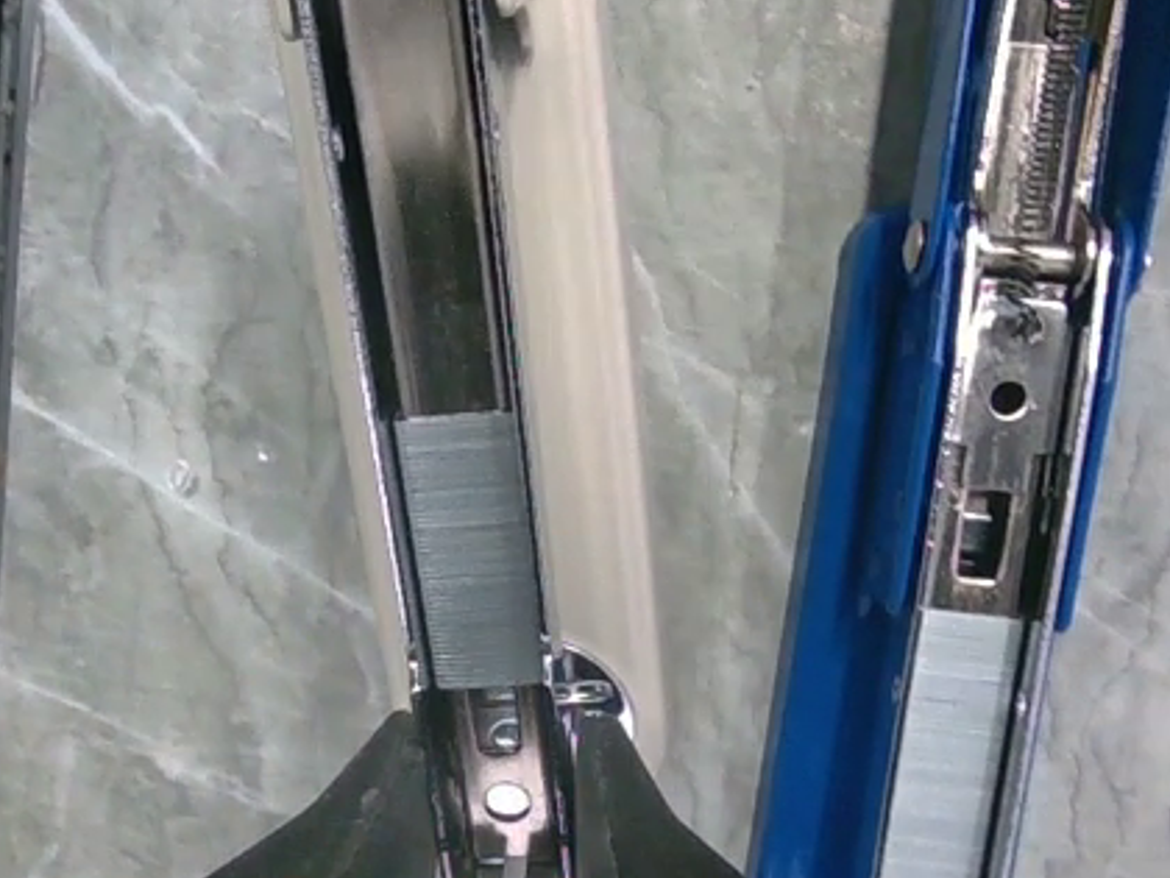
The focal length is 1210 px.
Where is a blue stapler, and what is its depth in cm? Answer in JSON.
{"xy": [993, 268], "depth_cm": 13.3}
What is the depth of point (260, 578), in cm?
17.3
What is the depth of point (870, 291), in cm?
15.1
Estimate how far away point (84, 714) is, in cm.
18.0
